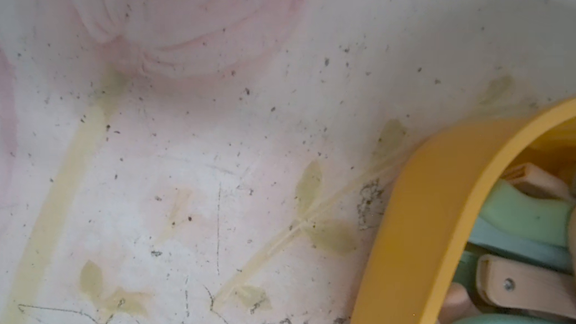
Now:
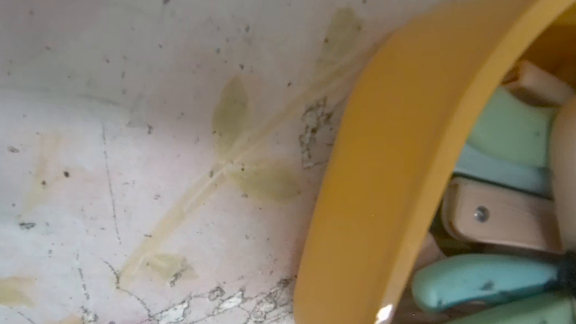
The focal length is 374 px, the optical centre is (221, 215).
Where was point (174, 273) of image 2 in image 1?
[254, 303]
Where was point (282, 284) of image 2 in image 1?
[337, 322]
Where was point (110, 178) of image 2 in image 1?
[219, 224]
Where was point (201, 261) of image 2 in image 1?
[276, 295]
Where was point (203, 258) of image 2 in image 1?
[278, 293]
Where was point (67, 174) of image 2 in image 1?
[190, 219]
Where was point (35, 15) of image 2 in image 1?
[190, 114]
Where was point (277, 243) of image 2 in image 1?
[335, 287]
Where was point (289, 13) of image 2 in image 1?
[354, 121]
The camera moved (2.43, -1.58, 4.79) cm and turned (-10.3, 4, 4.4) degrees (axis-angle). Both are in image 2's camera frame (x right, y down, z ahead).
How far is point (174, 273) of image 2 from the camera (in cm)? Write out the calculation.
In image 1: (254, 303)
Lens distortion: small, but non-square pixels can throw off triangulation
Depth by eye ≈ 15.0 cm
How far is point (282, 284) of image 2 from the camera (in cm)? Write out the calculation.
In image 1: (337, 322)
Lens distortion: small, but non-square pixels can throw off triangulation
Depth by eye ≈ 16.3 cm
